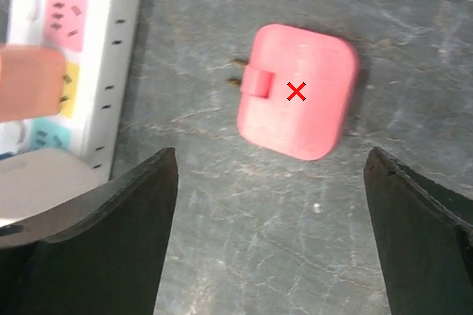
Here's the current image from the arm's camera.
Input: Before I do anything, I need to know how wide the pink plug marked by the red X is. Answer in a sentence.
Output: The breadth of the pink plug marked by the red X is about 0.060 meters.
